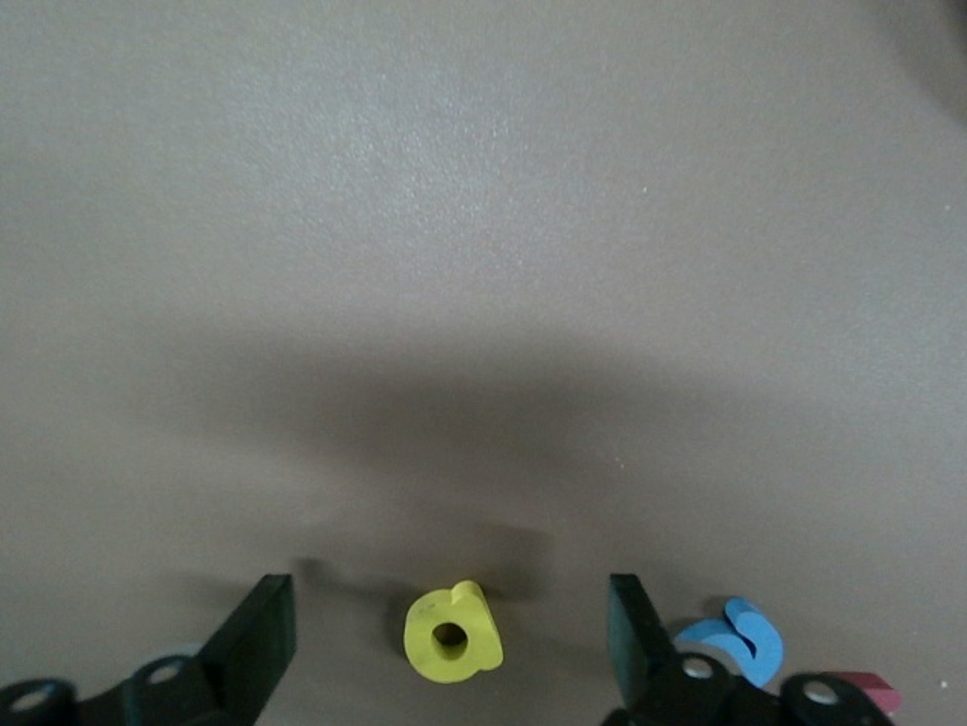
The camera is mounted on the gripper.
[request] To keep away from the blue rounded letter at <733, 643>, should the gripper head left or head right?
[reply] Left
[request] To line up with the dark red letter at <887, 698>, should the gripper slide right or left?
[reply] Right
